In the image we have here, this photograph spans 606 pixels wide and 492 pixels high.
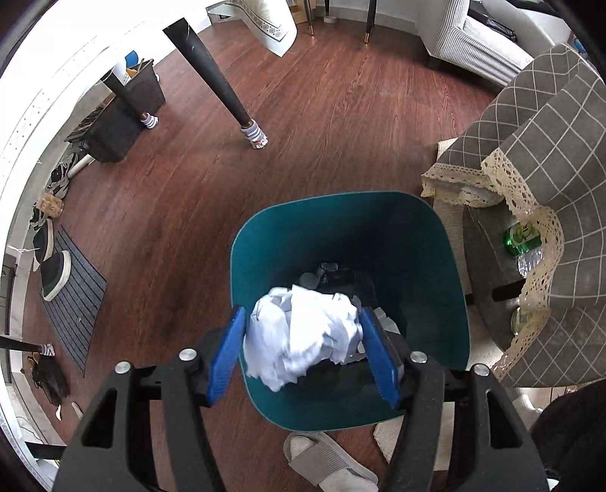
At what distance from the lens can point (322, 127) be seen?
0.61 meters

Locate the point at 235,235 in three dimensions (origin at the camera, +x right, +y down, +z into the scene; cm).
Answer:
(-15.5, -3.5, 53.1)

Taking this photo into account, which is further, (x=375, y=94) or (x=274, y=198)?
(x=375, y=94)

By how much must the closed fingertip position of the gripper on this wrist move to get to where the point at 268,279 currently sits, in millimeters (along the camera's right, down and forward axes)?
(-47, 8, 207)

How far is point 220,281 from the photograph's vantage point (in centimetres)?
50.3

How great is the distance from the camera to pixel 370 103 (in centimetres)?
63.7

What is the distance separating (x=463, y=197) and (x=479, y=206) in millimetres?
40

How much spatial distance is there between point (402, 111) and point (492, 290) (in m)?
0.62

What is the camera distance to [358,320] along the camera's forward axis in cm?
11.2

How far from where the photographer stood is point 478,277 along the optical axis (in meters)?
0.33

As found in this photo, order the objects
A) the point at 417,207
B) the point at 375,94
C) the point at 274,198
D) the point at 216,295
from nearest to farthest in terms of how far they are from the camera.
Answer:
the point at 417,207 < the point at 216,295 < the point at 274,198 < the point at 375,94

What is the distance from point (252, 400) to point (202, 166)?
2.038ft

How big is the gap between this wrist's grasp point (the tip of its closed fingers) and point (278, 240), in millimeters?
166

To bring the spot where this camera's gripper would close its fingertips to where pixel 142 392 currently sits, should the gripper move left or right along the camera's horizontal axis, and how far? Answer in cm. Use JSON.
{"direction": "left", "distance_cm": 5.5}

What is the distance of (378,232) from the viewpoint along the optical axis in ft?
1.02

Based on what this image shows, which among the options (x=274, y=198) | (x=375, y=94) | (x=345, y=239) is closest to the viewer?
(x=345, y=239)

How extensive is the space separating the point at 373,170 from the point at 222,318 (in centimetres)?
51.3

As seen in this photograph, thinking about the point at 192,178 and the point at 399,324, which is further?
the point at 192,178

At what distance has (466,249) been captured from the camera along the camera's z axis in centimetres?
35.2

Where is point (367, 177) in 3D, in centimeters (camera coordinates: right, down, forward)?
(16.9, -18.5, 55.2)

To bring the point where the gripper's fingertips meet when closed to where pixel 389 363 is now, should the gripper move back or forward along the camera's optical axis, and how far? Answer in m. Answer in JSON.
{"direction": "back", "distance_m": 0.059}

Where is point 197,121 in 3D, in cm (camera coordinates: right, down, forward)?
(-36.5, -45.7, 67.0)

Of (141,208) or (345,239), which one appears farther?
(141,208)

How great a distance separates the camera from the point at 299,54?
77.0 cm

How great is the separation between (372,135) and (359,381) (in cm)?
62.1

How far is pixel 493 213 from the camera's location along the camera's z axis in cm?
36.1

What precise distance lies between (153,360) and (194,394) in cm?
57.5
